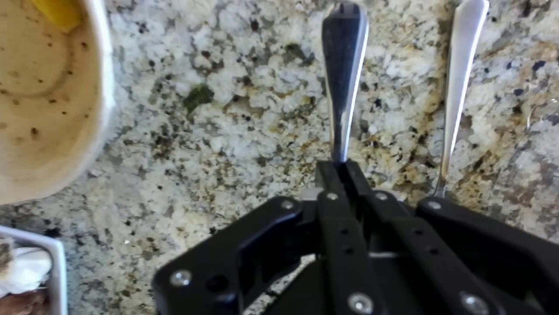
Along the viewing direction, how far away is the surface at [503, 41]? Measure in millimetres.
Approximately 209 millimetres.
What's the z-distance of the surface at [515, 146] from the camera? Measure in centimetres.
Around 23.4 centimetres.
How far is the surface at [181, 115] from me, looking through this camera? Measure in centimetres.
Somewhere near 24.3 centimetres.
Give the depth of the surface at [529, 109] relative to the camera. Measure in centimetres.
22.4 centimetres.
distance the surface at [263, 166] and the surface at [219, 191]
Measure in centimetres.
About 4.4 centimetres.
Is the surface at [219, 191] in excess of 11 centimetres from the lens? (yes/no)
yes
